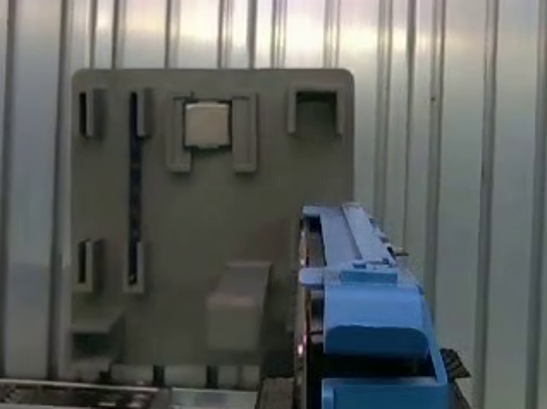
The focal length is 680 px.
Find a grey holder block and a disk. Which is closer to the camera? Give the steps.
Grey holder block: at (214, 212), depth ~ 50.0 cm
Disk: at (358, 342), depth ~ 11.7 cm
Depths: 11.7 < 50.0
Answer: disk
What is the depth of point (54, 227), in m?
0.506
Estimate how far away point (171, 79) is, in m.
0.500
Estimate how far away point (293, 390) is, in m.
0.130
